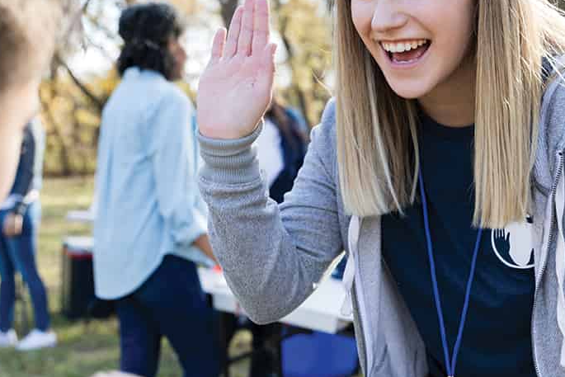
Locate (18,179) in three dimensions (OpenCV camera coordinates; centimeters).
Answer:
(-173, -6, 644)

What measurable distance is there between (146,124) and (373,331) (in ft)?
7.48

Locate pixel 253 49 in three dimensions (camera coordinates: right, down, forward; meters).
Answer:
(-0.05, -0.25, 1.75)

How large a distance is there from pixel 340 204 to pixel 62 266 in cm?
621

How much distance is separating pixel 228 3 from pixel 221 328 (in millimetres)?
6312

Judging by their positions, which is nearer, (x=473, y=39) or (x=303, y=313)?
(x=473, y=39)

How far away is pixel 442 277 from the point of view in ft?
5.90

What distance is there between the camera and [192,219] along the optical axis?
3.82 meters

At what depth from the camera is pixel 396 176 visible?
185 centimetres

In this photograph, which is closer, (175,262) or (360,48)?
(360,48)

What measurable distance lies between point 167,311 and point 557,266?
2507 millimetres

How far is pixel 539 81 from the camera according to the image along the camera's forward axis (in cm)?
168

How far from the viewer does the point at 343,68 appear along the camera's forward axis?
1.90 metres

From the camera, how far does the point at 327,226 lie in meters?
1.95

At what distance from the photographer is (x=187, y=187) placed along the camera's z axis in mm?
3892

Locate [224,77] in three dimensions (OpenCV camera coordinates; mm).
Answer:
(-102, -198, 1736)

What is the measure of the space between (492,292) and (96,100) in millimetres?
9170

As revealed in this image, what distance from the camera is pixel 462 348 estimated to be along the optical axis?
1.80 metres

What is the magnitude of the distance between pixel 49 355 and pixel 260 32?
17.5 feet

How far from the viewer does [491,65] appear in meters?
1.67

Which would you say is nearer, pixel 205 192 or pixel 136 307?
pixel 205 192
